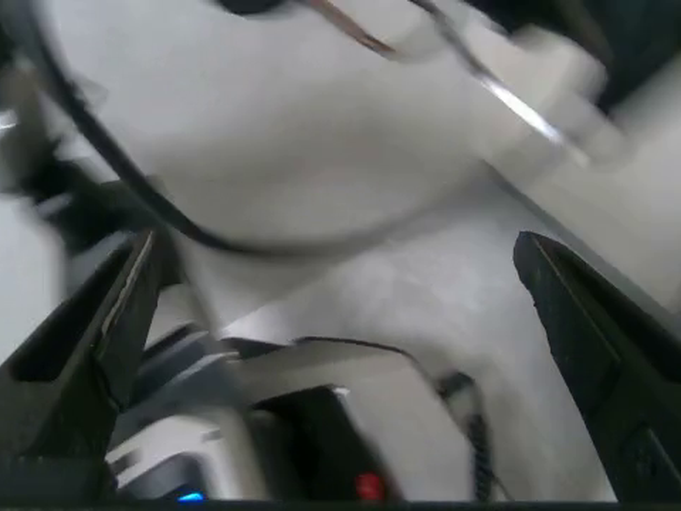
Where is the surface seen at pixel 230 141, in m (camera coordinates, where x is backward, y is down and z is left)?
(-0.719, -0.180, 0.174)

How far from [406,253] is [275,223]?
0.927ft

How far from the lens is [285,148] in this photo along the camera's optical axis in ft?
2.500

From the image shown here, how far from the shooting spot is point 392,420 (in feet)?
2.342

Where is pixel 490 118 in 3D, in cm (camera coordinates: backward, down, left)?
(-78.0, -22.6, -24.5)

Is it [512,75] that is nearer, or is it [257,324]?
[512,75]

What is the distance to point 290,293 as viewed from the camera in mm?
1012

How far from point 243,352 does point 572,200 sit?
0.572m

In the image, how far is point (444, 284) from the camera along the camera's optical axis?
0.904 metres

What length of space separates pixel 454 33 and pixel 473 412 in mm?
586

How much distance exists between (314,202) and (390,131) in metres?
0.186

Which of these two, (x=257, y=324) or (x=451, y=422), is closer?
(x=451, y=422)

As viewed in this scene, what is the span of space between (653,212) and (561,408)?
328 millimetres

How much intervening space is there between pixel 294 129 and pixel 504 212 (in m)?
0.474

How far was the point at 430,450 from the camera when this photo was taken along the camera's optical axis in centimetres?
68.2

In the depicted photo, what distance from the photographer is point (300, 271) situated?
0.976 meters

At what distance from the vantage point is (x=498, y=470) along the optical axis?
0.689 m

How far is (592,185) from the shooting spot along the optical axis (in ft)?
2.065

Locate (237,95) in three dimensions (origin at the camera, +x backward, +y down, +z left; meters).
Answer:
(-0.669, -0.234, 0.152)

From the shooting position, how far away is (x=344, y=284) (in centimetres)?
97.1
